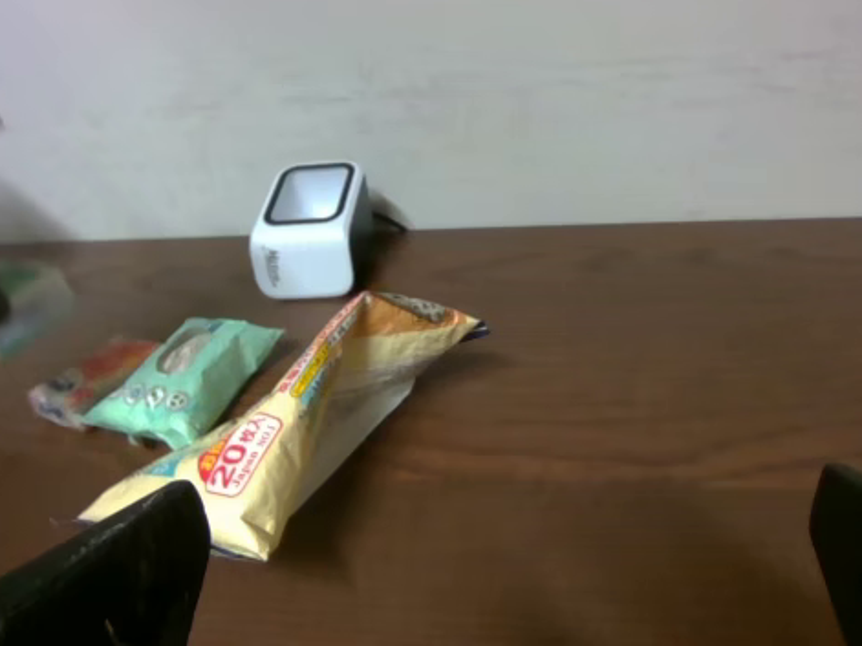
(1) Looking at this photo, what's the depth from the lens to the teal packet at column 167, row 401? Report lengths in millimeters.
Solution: 357 millimeters
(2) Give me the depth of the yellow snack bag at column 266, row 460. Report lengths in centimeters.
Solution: 24.8 centimeters
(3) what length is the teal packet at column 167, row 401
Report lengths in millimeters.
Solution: 101 millimeters
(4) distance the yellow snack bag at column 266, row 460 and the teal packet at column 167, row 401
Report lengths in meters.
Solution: 0.150 meters
